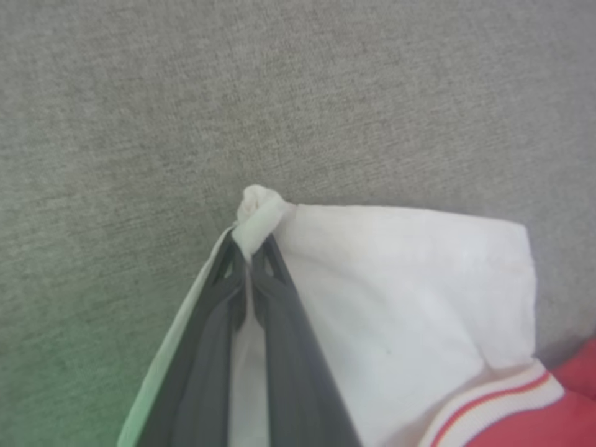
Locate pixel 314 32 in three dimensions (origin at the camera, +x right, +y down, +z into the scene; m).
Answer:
(0.006, -0.066, 0.103)

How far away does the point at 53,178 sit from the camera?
3.10 inches

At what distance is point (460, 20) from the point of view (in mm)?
123

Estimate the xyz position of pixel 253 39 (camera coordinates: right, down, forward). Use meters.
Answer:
(-0.014, -0.061, 0.096)

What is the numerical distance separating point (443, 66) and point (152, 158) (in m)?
0.11

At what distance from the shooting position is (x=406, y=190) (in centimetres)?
11.3

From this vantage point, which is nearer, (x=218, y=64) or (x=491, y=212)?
(x=218, y=64)

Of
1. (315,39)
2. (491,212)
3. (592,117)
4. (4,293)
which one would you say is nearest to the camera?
(4,293)

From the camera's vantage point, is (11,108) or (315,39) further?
(315,39)

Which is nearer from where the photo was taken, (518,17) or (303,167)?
(303,167)

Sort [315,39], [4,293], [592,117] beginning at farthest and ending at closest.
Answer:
[592,117] > [315,39] > [4,293]

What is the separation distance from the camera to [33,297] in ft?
0.25

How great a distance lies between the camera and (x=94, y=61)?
0.08 meters

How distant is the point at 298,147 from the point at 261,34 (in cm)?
3.9

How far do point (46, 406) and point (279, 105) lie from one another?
4.51 inches

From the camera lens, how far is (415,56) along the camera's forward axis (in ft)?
0.38

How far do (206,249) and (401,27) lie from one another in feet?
0.35

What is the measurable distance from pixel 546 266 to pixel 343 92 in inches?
4.42

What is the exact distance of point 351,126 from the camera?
10.6 cm

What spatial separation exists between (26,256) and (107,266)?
0.072ft

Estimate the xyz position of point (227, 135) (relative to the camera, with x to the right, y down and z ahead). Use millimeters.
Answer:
(-22, -28, 94)

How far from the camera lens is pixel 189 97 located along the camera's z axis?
0.295ft

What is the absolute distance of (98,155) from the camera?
82mm
